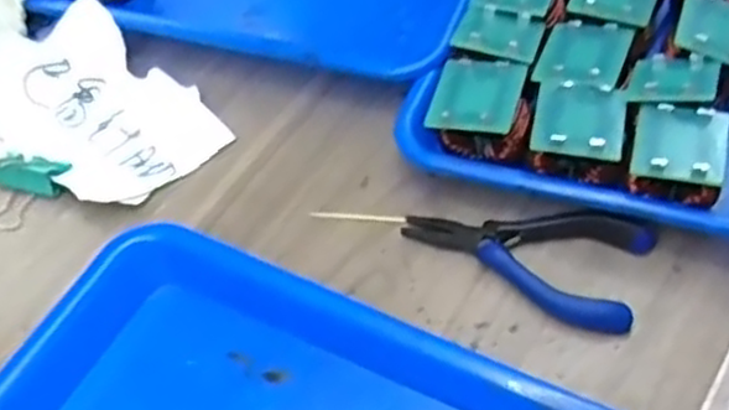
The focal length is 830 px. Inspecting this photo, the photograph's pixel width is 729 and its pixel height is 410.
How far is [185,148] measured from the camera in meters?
0.506

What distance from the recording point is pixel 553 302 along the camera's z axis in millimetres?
397

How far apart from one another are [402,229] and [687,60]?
178 mm

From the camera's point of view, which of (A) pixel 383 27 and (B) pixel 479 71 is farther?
(A) pixel 383 27

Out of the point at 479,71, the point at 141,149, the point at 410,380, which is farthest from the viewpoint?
the point at 141,149

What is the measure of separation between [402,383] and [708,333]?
0.153 m

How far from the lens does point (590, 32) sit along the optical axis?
17.86 inches

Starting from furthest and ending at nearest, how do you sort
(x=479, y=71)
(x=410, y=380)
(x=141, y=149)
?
(x=141, y=149), (x=479, y=71), (x=410, y=380)

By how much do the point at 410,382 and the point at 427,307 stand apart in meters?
0.048

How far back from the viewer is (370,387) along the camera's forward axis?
1.272ft

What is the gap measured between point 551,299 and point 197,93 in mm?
250

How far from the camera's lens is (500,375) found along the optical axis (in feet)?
1.181

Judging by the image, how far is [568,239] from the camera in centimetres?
42.3

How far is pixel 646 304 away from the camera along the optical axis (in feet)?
1.315

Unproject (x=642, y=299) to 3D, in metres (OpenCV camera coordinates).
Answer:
(0.142, 0.047, 0.402)

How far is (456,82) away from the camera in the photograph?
443mm

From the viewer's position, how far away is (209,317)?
1.363ft

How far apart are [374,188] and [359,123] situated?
2.06 inches

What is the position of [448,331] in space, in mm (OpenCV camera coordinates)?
(43, 63, 408)

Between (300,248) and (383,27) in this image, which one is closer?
(300,248)

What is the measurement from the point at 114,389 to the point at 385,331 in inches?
5.21

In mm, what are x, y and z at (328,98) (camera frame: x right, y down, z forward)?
(-18, -62, 517)
